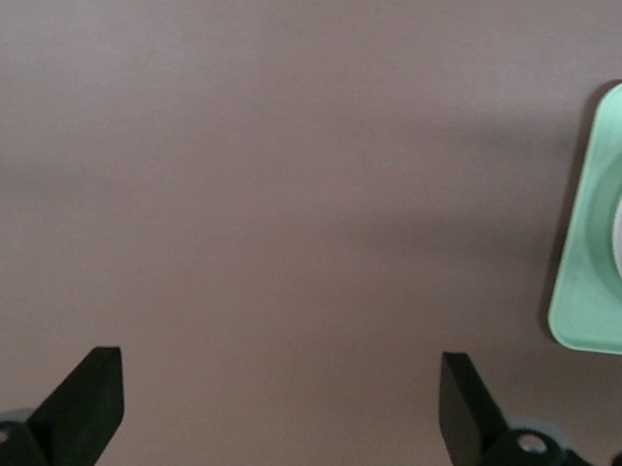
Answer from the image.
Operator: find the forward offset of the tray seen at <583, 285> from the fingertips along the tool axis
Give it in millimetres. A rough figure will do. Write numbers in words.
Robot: three hundred fifty-one millimetres
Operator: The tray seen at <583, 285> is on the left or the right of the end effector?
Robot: right
